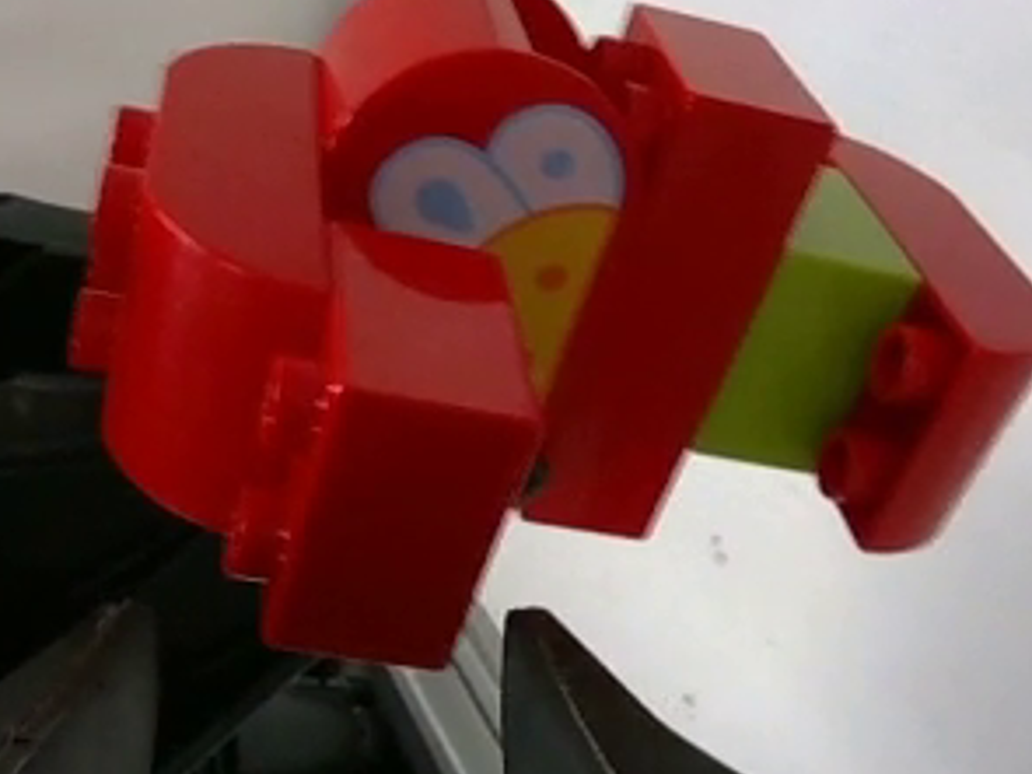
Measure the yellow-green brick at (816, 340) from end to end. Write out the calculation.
Physical size ≈ 3.5 cm
Opposite edges: (761, 460), (873, 219)
Size in pixels = √((873 - 761)² + (460 - 219)²) = 266 px
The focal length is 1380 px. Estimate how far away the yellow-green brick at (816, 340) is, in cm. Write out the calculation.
Distance from the camera = focal length · physical size / size in pixels = 1380 · 3.5 / 266 = 18.2 cm
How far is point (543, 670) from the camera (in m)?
0.119
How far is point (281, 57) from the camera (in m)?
0.178
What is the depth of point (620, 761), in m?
0.097
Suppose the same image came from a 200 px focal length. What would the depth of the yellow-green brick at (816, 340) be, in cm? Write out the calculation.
Distance from the camera = focal length · physical size / size in pixels = 200 · 3.5 / 266 = 2.6 cm
